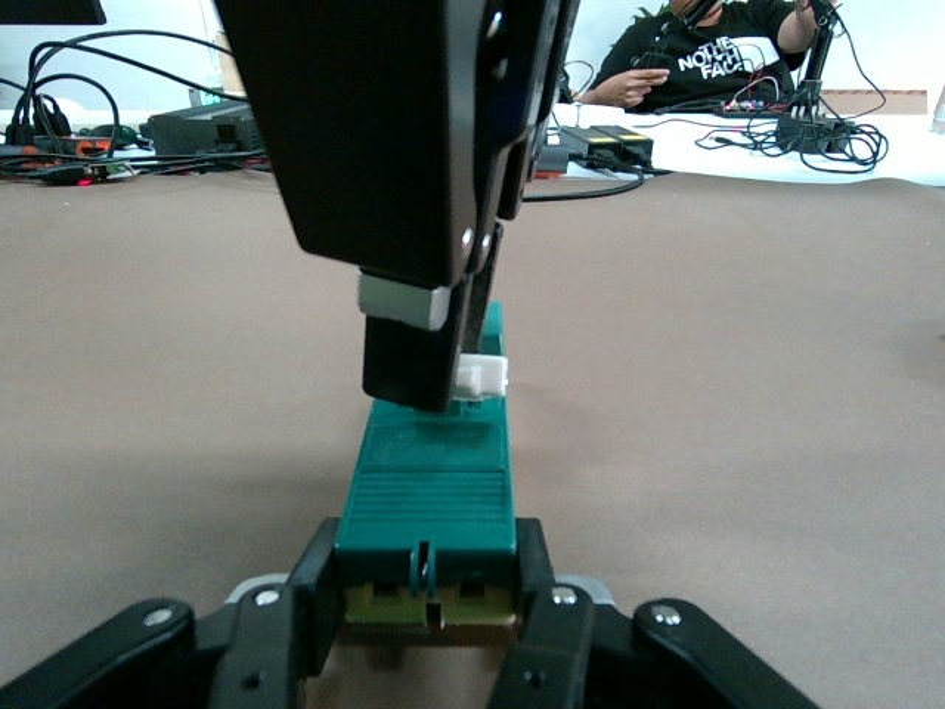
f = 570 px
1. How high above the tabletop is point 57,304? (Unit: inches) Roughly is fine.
0
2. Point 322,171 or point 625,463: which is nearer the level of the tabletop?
point 625,463
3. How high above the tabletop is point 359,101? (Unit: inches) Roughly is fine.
5
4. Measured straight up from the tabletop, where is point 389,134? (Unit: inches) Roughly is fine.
5
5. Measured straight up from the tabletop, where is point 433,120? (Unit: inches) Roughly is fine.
5
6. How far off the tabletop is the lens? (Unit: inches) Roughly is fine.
5
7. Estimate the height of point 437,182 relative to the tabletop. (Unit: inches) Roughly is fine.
4
